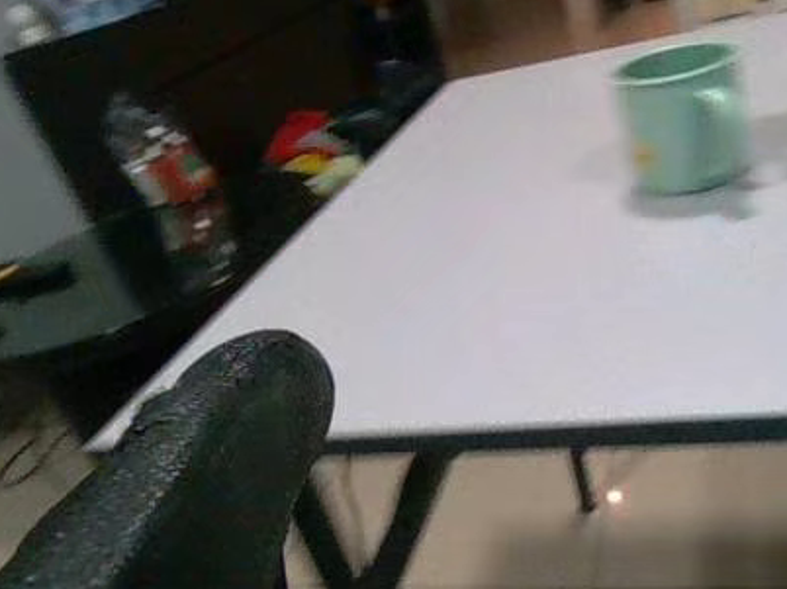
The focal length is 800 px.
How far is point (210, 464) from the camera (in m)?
0.070
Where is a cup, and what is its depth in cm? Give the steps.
Pixel: (682, 96)
Opposite edges: (628, 125), (742, 112)
Span in the image = sqrt((742 - 628)**2 + (125 - 112)**2) = 115 px
Actual span ~ 7.3 cm
Depth = focal length * actual span / span in the image = 800 * 7.3 / 115 = 50.8 cm
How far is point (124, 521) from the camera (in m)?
0.062
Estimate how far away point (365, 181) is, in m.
0.736
